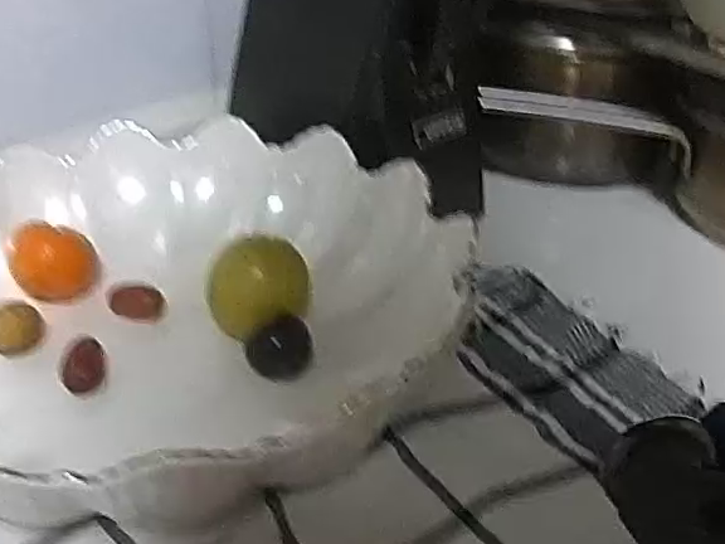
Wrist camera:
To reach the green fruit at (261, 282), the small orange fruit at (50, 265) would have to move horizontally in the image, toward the right.
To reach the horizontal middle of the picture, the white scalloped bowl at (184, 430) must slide right.
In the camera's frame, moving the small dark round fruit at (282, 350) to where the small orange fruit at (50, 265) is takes 0.12 metres left, 0.05 metres up and 0.05 metres forward.
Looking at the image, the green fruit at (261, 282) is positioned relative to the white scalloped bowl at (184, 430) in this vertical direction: up.
